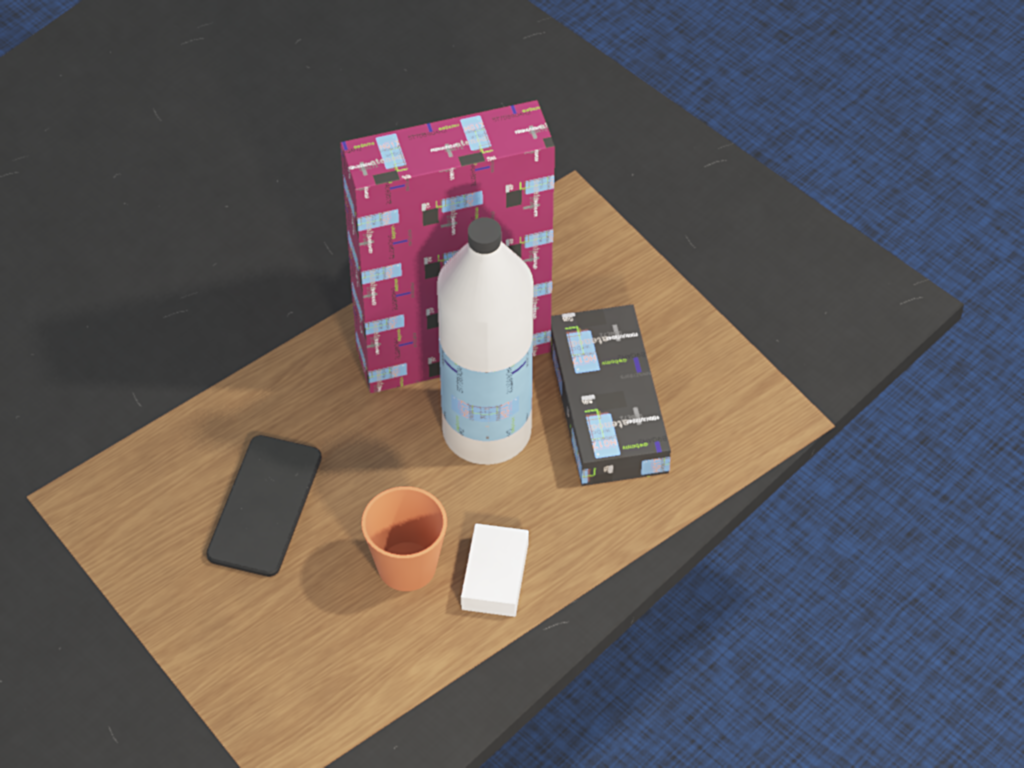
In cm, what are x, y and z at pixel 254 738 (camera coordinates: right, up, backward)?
(-23.6, -32.5, -247.6)

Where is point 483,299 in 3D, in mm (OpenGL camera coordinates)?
(-26, 77, -2453)

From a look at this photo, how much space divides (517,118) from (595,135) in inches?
16.51

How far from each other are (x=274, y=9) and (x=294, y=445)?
595mm

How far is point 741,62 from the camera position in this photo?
3932 mm

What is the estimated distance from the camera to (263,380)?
2711 mm

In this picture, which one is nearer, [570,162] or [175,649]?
[175,649]

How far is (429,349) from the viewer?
8.755ft

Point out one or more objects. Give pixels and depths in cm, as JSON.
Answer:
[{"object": "phone", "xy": [264, 506], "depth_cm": 261.3}, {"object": "cup", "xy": [405, 536], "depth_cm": 258.9}]

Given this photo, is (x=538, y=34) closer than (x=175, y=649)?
No

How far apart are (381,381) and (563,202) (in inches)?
12.04

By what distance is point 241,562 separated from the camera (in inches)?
101.43

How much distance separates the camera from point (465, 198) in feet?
8.19

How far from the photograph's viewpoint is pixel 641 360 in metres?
2.67

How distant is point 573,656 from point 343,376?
393mm

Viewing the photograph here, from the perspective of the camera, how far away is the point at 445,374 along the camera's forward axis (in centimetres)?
256.8

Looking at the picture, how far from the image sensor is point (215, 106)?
2.92 metres

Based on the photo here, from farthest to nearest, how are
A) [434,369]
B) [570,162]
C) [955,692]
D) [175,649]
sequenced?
[955,692] > [570,162] > [434,369] > [175,649]
